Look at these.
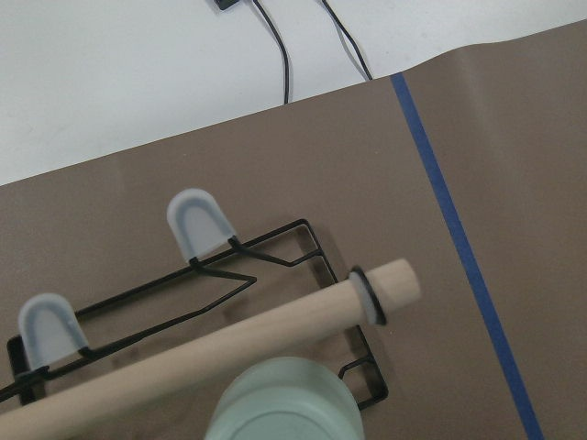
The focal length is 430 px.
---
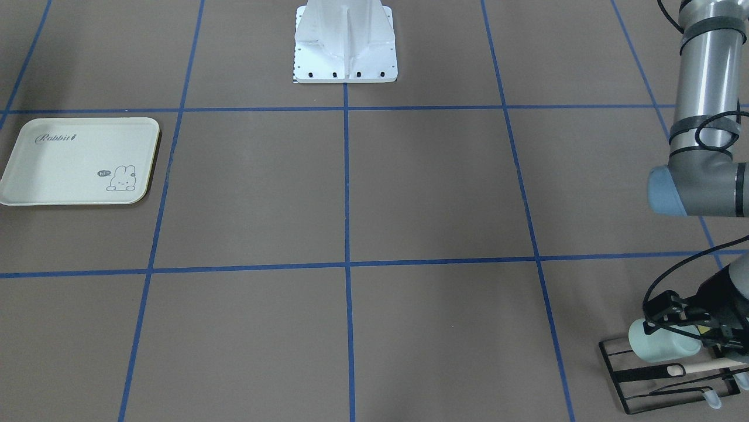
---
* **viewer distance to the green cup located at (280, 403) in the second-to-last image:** 143 mm
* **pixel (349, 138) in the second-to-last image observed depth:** 329 mm
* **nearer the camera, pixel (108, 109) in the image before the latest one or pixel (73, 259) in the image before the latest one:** Pixel (73, 259) in the image before the latest one
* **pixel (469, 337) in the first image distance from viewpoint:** 294 mm
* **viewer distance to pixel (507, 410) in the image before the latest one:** 282 mm
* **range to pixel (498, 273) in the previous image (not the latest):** 302 mm
